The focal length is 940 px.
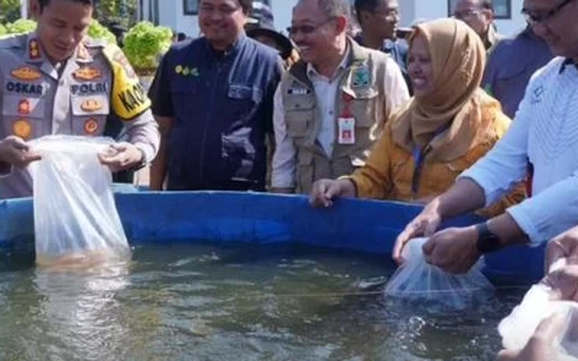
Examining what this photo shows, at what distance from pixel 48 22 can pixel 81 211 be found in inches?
28.4

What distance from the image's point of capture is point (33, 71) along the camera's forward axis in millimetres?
3598

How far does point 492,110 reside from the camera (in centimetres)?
349

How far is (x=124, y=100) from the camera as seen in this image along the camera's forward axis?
377cm

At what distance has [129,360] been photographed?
92.7 inches

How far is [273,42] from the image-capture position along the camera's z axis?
5.90 m

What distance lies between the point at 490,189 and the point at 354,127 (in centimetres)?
112

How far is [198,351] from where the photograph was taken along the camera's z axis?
2.42 m

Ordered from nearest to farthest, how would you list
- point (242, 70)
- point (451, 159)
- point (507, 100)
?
point (451, 159)
point (242, 70)
point (507, 100)

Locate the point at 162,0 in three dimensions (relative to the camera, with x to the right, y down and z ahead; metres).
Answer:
(-2.78, -3.96, 20.64)

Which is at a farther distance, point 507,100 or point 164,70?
point 507,100

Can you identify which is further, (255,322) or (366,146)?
(366,146)

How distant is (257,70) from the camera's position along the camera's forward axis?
4215mm

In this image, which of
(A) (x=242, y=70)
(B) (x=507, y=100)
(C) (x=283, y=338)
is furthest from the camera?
(B) (x=507, y=100)

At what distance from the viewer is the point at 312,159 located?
4.05 m

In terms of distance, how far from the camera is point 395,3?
557 centimetres

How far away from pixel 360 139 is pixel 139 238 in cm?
101

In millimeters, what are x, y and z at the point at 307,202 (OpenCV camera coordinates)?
(72, 89, 3724)

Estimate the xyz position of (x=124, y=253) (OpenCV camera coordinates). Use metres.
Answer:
(-0.62, 0.28, 3.57)

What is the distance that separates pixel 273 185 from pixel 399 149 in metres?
0.80

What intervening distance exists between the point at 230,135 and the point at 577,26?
74.2 inches

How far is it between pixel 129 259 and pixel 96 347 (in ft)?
3.58

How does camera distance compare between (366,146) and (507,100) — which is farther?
(507,100)
